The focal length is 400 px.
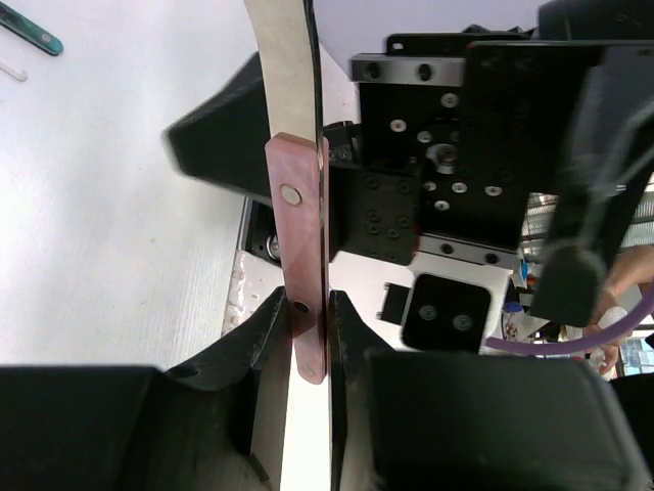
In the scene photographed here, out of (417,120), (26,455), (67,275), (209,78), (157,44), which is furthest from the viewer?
(209,78)

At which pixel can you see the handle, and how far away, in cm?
[299,256], 11.5 cm

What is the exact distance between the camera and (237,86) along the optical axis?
0.481 ft

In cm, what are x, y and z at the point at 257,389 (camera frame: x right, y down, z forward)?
(-1.2, 2.5, 7.3)

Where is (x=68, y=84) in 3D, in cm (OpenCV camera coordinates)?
(-19.7, -13.0, 30.6)

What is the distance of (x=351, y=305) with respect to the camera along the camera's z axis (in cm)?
12.3

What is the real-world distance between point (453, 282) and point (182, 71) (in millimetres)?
355

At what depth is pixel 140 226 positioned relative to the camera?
13.33 inches

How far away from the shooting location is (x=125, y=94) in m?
0.345

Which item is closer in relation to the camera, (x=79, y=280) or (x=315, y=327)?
(x=315, y=327)

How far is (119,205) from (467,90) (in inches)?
11.30

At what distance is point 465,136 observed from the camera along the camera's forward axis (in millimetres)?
148

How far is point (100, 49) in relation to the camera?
33.2cm

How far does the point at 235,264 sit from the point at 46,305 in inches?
7.19

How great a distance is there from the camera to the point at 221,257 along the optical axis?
0.408 m

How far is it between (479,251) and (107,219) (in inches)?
10.99

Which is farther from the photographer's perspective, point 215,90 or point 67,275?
point 215,90

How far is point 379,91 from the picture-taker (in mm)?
158
